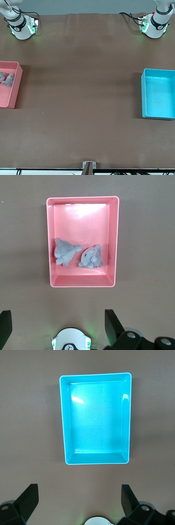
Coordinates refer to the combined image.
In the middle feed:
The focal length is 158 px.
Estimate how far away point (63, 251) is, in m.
0.586
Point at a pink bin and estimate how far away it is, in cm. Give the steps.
Location: (82, 221)
Endpoints: (82, 197), (83, 287)
Size in pixels = √((83 − 82)² + (287 − 197)²) = 90 px
Real size ≈ 32.6 cm
Distance from the camera = focal length × real size ÷ size in pixels = 158 × 32.6 ÷ 90 = 57.2 cm
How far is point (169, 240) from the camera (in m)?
0.631
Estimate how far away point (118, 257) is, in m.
0.660
